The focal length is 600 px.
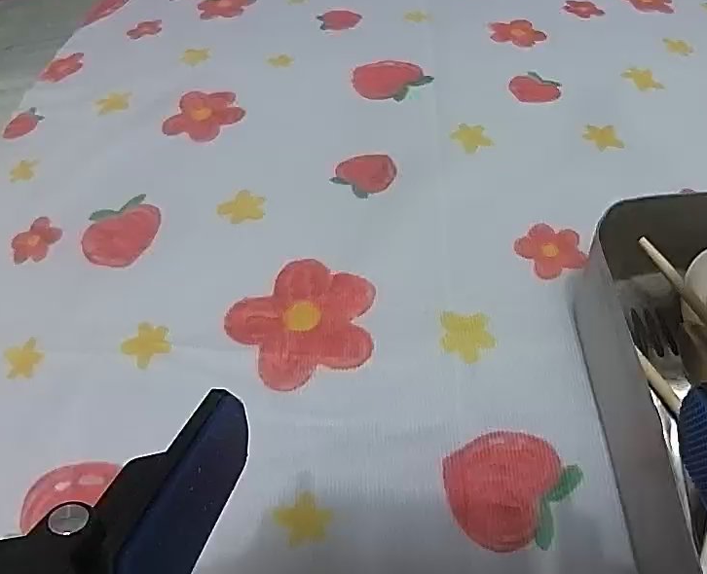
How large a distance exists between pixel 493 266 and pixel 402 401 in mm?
83

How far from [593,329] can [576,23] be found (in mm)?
314

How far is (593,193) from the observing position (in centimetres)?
30.5

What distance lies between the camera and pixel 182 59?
17.02 inches

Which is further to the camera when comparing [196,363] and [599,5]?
[599,5]

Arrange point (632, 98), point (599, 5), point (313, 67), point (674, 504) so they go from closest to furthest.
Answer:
point (674, 504) → point (632, 98) → point (313, 67) → point (599, 5)

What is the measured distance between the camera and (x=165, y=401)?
0.833 ft

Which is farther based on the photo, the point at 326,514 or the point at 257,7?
the point at 257,7

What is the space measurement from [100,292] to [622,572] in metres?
0.272

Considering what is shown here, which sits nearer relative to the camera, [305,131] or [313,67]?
[305,131]

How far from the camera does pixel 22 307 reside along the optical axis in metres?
0.294

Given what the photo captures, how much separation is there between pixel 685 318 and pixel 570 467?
81 millimetres

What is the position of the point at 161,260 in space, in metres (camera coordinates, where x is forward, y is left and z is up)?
(0.305, 0.102, 0.012)

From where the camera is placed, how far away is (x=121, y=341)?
275 millimetres

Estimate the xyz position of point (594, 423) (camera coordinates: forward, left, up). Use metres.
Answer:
(0.226, -0.096, -0.058)

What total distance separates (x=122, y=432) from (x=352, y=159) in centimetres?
19.4

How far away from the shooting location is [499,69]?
38.7cm

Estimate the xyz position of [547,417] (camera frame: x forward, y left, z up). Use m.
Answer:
(0.231, -0.077, -0.055)

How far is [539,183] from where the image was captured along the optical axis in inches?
12.31

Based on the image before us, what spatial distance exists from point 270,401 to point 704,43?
0.434 metres

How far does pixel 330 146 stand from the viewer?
13.72 inches

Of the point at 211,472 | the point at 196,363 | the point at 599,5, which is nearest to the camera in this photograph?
the point at 211,472

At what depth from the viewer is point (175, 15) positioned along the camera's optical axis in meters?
0.487
